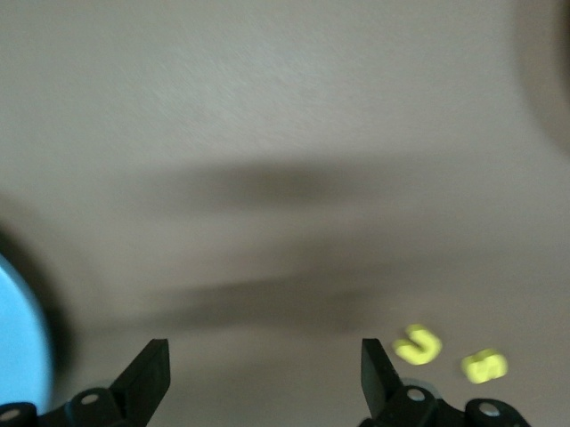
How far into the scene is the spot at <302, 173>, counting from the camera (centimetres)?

21.2 centimetres.

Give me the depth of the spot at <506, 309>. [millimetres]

243 millimetres.

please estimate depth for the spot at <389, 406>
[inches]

4.0 inches.

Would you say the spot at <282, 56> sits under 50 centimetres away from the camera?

Yep.

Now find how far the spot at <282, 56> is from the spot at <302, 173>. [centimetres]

6.8 centimetres.

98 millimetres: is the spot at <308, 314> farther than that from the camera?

Yep.

